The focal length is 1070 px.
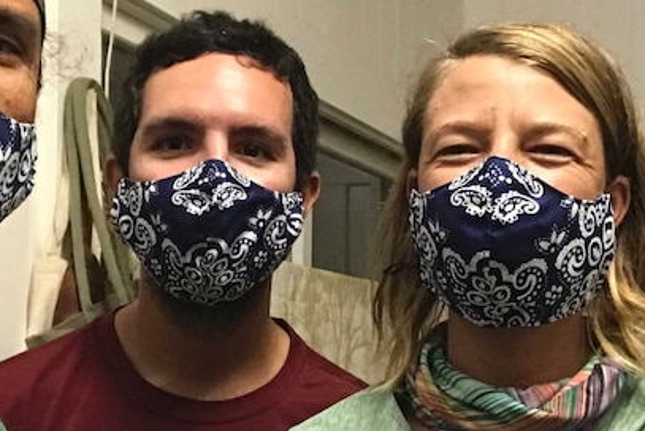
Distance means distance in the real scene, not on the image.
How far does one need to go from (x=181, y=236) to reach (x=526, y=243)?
0.43 m

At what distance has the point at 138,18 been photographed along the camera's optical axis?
196 cm

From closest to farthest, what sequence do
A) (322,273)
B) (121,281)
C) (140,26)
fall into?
1. (121,281)
2. (140,26)
3. (322,273)

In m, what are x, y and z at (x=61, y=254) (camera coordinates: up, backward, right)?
(-0.06, -1.64, -0.39)

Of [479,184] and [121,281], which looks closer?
[479,184]

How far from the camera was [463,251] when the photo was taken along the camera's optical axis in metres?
1.02

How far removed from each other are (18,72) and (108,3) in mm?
935

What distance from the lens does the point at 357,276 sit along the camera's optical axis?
2.76m

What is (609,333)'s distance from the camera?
1.11m

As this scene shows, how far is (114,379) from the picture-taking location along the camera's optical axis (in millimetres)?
1313

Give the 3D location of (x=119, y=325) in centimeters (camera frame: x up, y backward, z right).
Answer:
(-14, -140, -26)

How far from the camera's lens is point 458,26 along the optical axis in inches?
136

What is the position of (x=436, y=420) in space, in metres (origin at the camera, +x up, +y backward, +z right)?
(-0.20, -1.05, 0.11)

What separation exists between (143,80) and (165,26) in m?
0.61

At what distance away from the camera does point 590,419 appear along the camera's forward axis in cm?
102

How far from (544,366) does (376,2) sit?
197cm

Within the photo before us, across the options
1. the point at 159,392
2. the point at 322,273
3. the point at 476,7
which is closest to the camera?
the point at 159,392

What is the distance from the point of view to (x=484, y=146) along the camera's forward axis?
3.50 feet

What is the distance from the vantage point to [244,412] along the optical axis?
1295 millimetres

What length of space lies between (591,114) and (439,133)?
158mm

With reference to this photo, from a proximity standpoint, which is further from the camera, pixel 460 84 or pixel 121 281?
pixel 121 281

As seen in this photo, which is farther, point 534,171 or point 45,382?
point 45,382

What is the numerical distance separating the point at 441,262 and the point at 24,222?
81 centimetres
